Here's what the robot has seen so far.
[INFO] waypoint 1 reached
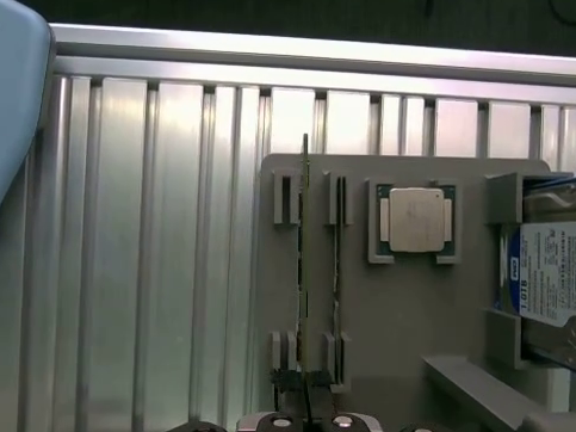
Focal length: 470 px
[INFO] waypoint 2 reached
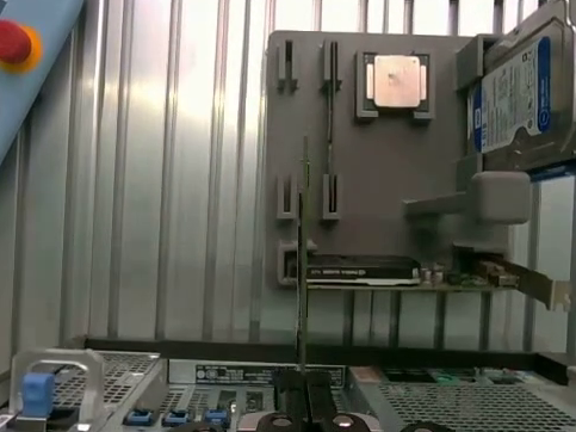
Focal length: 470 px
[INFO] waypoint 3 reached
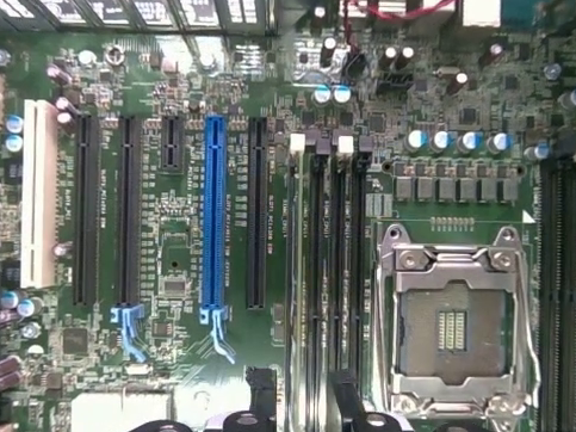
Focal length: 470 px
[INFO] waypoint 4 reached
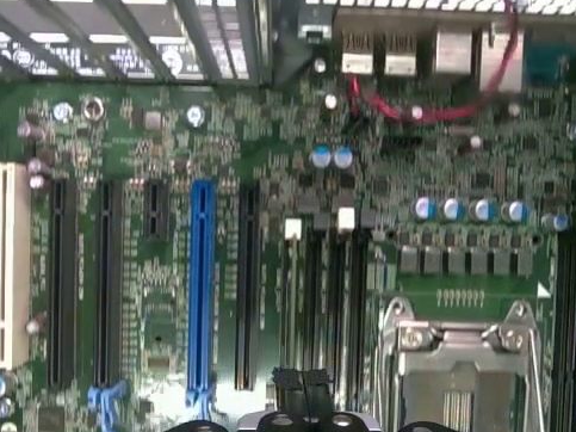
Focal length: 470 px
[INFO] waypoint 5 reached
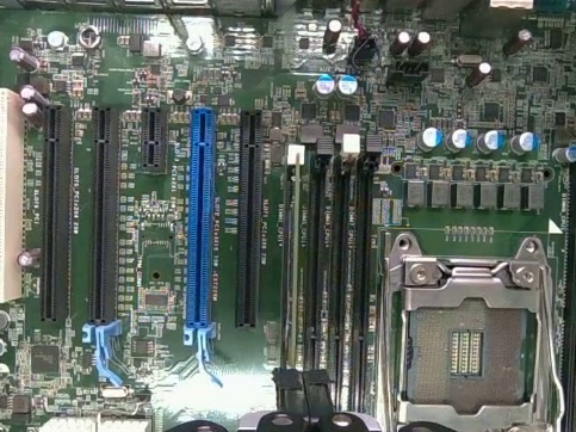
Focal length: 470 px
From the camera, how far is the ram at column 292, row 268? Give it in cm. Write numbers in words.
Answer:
twenty centimetres
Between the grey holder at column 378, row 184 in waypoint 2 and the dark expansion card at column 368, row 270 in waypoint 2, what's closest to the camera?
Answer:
the dark expansion card
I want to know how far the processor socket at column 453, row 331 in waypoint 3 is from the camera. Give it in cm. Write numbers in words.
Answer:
twenty-three centimetres
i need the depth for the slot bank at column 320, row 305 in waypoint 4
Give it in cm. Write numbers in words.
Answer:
twenty-one centimetres
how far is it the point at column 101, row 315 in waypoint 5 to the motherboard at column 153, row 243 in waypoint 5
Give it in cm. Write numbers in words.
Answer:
four centimetres
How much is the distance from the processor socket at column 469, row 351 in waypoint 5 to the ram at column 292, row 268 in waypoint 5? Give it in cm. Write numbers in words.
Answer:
eight centimetres
